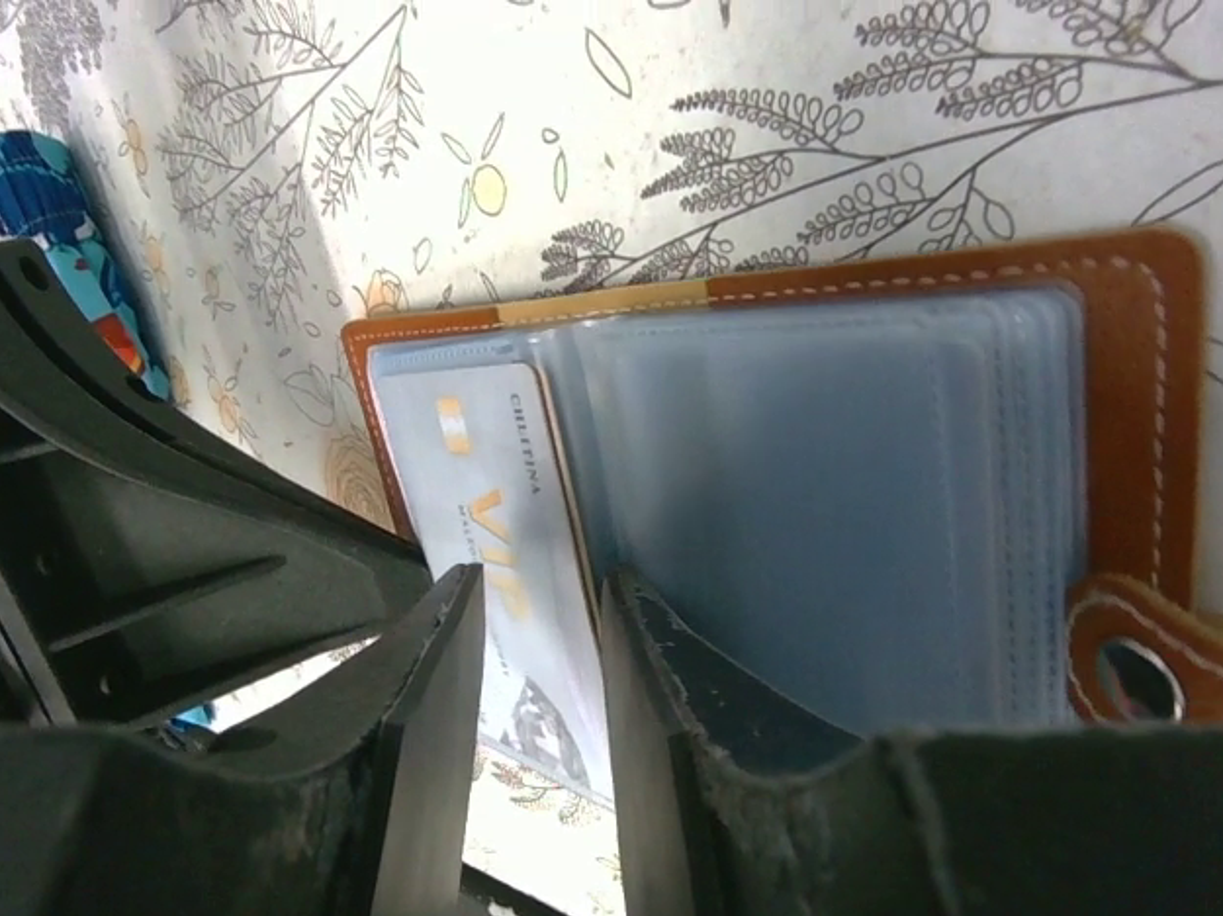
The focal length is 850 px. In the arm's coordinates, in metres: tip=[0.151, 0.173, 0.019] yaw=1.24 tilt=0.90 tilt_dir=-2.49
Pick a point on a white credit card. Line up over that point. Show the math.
White credit card: at (464, 415)
Spot straight below the gripper: (562, 571)
Gap right in the image ≈ -0.026 m
Gap up in the image ≈ 0.023 m
Image right, in the arm's axes = (cos(yaw), sin(yaw)) = (cos(1.24), sin(1.24)) = (0.325, 0.946)
Image up, in the arm's axes = (-sin(yaw), cos(yaw)) = (-0.946, 0.325)
Move = gap right · image right + gap up · image up = -0.026 · (0.325, 0.946) + 0.023 · (-0.946, 0.325) = (-0.030, -0.017) m
Target = tip + move = (0.151, 0.173) + (-0.030, -0.017) = (0.121, 0.156) m
Length of the move = √((-0.030)² + (-0.017)²) = 0.034 m
Lined up before the move (within 0.02 m)? 0.034 ≥ 0.02, so no
